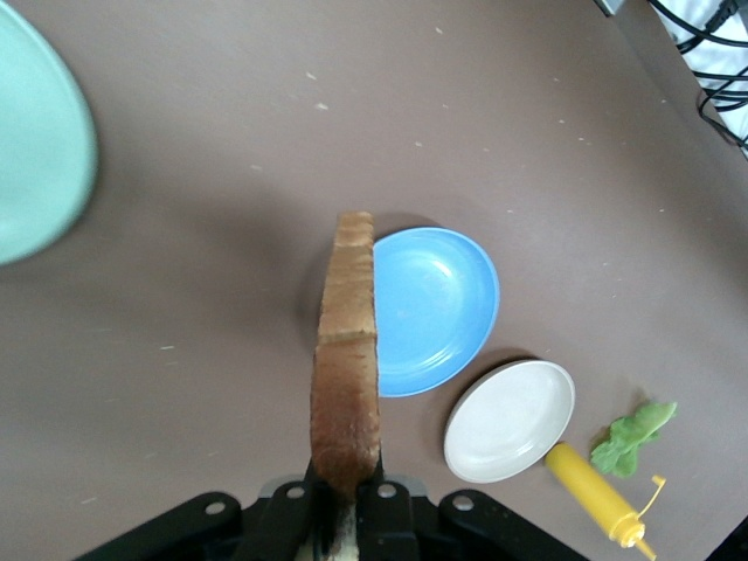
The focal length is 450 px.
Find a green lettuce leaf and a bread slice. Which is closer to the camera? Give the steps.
Green lettuce leaf: pixel (614, 456), depth ≈ 75.8 cm
Bread slice: pixel (344, 431), depth ≈ 11.3 cm
Depths: 11.3 < 75.8
Closer: bread slice
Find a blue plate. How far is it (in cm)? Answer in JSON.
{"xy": [435, 277], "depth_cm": 48.7}
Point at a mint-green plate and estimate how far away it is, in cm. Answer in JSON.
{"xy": [48, 137], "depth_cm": 32.1}
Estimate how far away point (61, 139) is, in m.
0.32
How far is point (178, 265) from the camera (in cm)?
39.9
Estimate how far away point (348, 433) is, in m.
0.11
